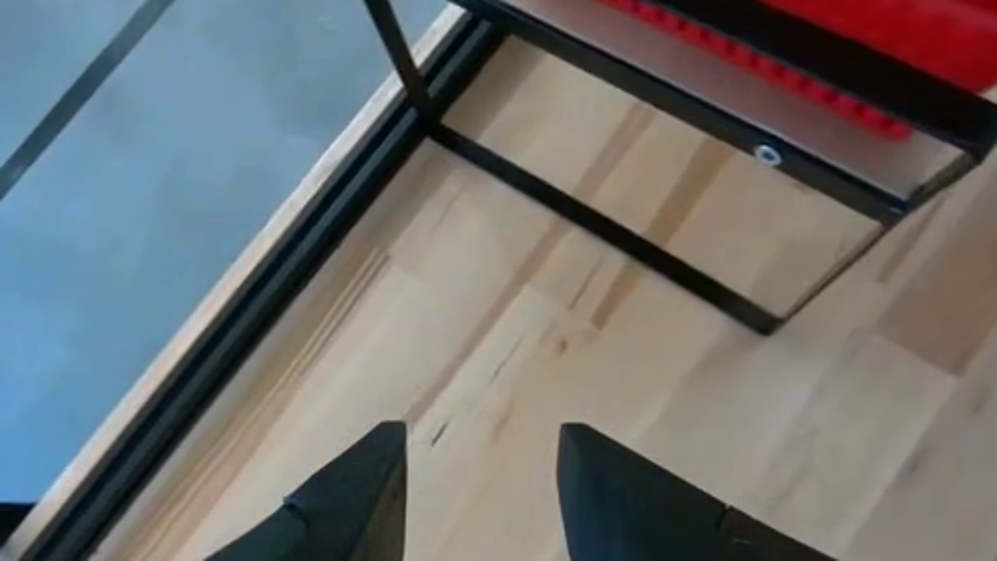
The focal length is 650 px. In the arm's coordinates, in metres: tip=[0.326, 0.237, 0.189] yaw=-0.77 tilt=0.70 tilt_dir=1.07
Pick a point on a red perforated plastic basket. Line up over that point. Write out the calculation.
Red perforated plastic basket: pixel (967, 25)
Where the gripper would land: (554, 519)
Offset right in the image ≈ 0.092 m
Offset up in the image ≈ 0.081 m
Image right, in the arm's axes = (cos(yaw), sin(yaw)) = (cos(-0.77), sin(-0.77)) = (0.718, -0.696)
Image up, in the arm's axes = (-sin(yaw), cos(yaw)) = (0.696, 0.718)
Move = offset right × image right + offset up × image up = 0.092 × (0.718, -0.696) + 0.081 × (0.696, 0.718) = (0.122, -0.006) m
New position = tip + move = (0.326, 0.237) + (0.122, -0.006) = (0.448, 0.231) m
Distance to move = √(0.122² + (-0.006)²) = 0.122 m
Lined up already (within 0.02 m)? 0.122 ≥ 0.02, so no
